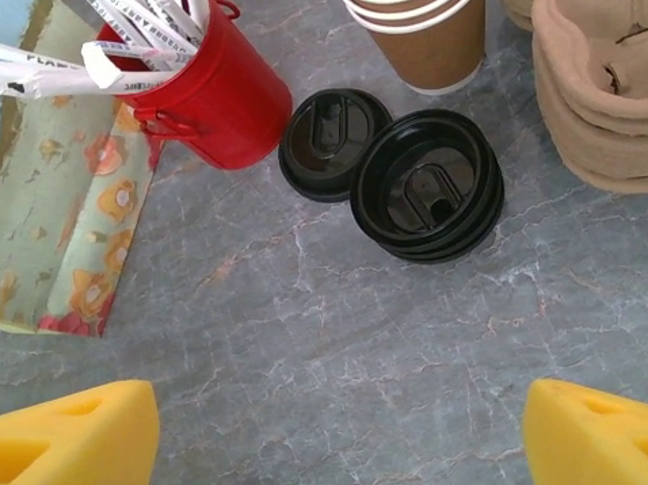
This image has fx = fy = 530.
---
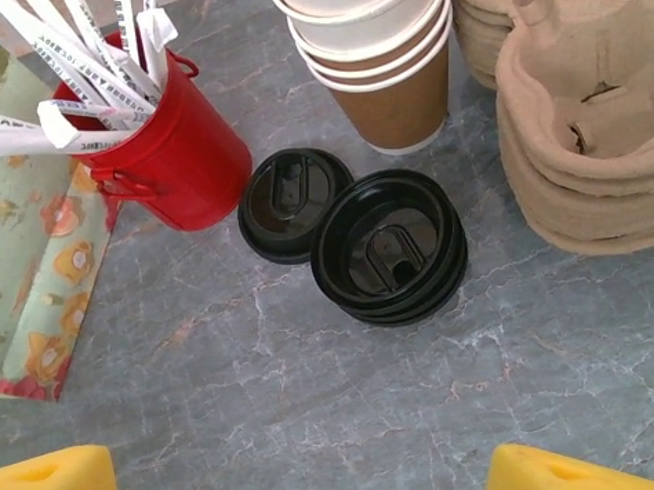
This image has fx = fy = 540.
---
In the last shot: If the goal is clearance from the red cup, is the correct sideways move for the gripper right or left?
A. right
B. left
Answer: A
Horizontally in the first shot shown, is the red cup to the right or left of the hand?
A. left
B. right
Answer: A
